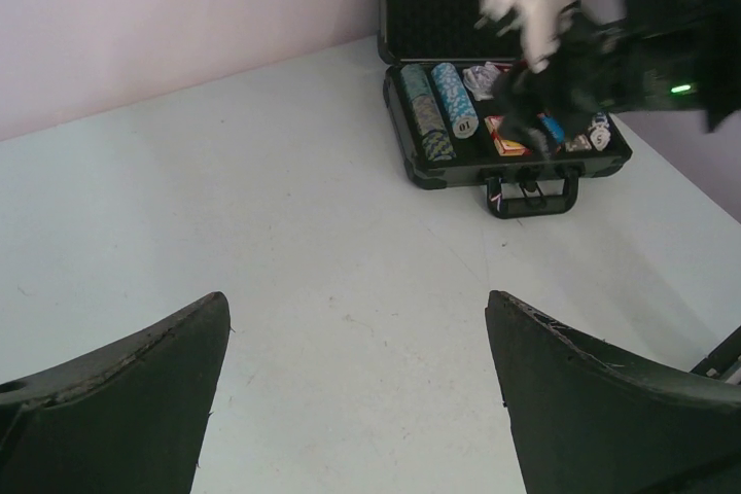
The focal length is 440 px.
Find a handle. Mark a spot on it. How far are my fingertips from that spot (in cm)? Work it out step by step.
Where the fingertips would meet: at (356, 301), depth ~ 14.9 cm
Handle: at (539, 205), depth ~ 60.5 cm
Ahead = object depth - fingertip depth = 60.5 - 14.9 = 45.6 cm
Right of the fingertips ~ 24.6 cm
Down from the fingertips ~ -7.7 cm
Distance = sqrt(ahead**2 + right**2 + down**2) = sqrt(45.6**2 + 24.6**2 + (-7.7)**2) = 52.4 cm
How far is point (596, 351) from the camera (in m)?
0.09
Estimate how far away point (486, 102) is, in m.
0.65
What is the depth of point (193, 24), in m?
0.60
